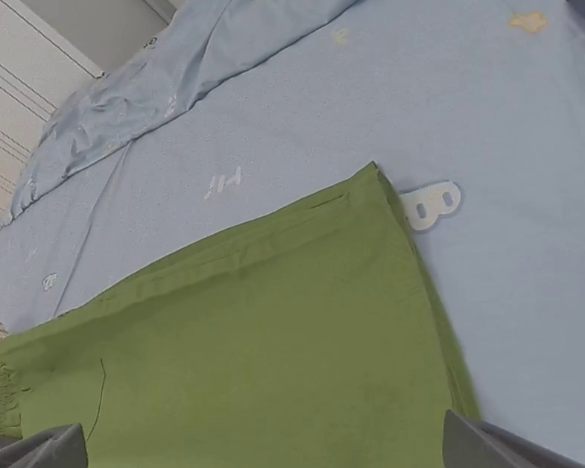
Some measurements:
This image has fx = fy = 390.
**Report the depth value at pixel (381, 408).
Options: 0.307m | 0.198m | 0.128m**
0.198m

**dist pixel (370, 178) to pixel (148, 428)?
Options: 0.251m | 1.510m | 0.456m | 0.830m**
0.251m

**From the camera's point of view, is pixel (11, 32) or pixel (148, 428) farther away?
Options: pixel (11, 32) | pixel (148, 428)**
pixel (11, 32)

